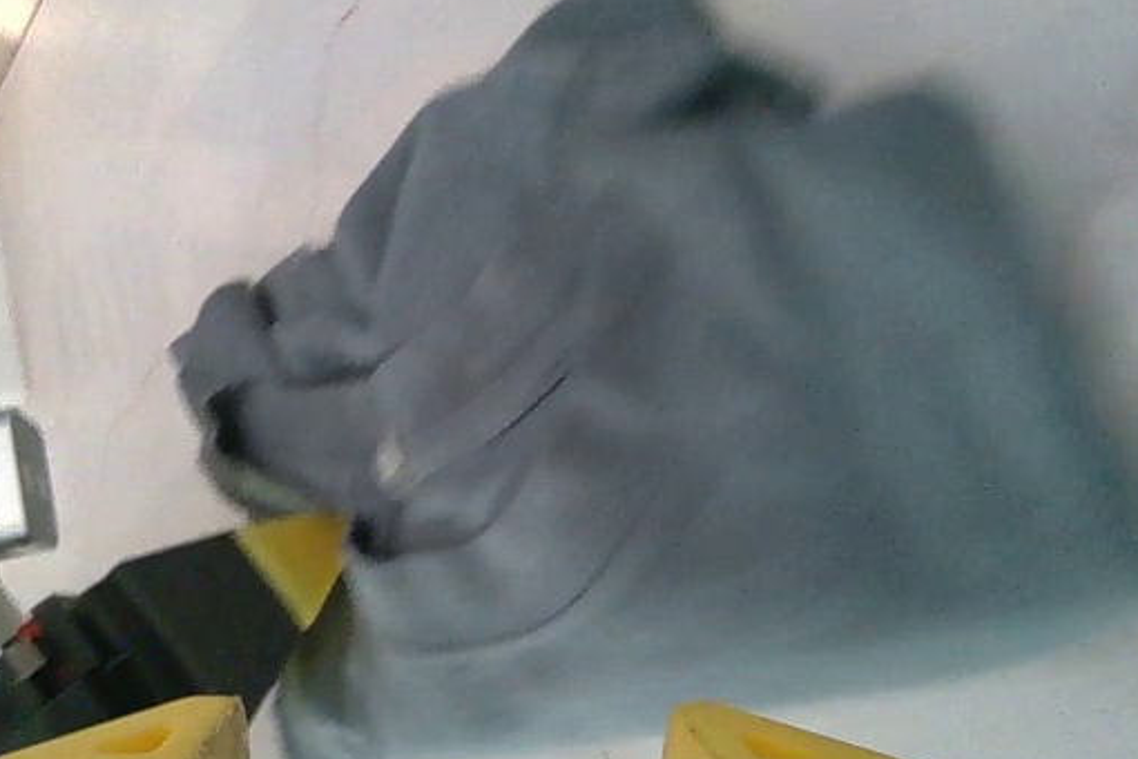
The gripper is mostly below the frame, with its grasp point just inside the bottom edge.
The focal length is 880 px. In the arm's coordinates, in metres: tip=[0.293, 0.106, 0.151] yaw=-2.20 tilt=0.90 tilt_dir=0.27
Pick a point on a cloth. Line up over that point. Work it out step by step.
Cloth: pixel (668, 371)
Where the gripper would land: (861, 613)
Offset right in the image ≈ -0.039 m
Offset up in the image ≈ 0.052 m
Image right, in the arm's axes = (cos(yaw), sin(yaw)) = (cos(-2.20), sin(-2.20)) = (-0.589, -0.808)
Image up, in the arm's axes = (-sin(yaw), cos(yaw)) = (0.808, -0.589)
Move = offset right × image right + offset up × image up = -0.039 × (-0.589, -0.808) + 0.052 × (0.808, -0.589) = (0.065, 0.001) m
Goal = tip + move = (0.293, 0.106) + (0.065, 0.001) = (0.358, 0.107) m
Length of the move = √(0.065² + 0.001²) = 0.065 m
Lined up already (within 0.02 m)? 0.065 ≥ 0.02, so no
